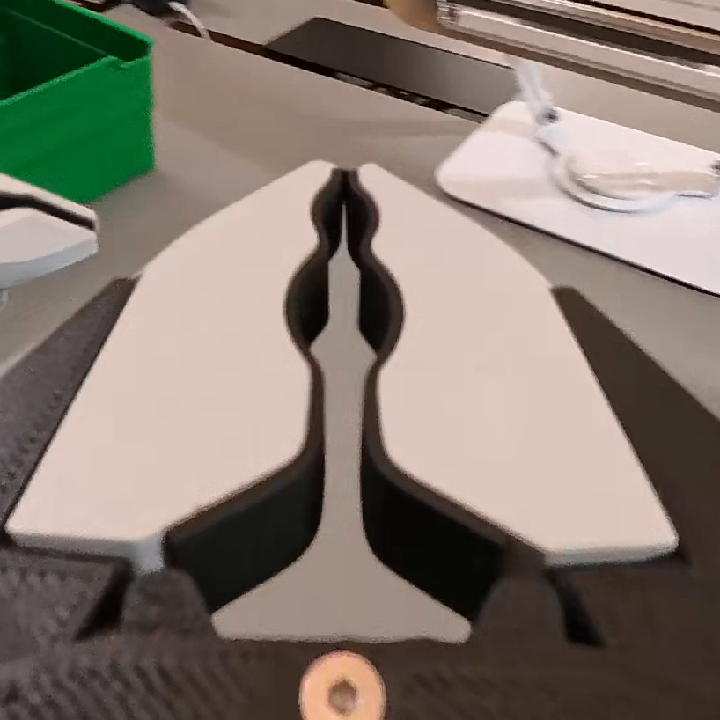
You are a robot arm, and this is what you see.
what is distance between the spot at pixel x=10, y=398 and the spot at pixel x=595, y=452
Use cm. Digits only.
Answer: 6.3
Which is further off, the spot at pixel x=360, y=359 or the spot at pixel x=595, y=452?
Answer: spot at pixel x=360, y=359
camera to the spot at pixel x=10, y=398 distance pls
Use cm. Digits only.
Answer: 8.0
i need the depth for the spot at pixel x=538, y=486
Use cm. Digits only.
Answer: 7.5
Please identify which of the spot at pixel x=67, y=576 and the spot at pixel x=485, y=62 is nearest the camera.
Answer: spot at pixel x=67, y=576
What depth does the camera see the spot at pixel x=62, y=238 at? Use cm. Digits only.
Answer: 20.8
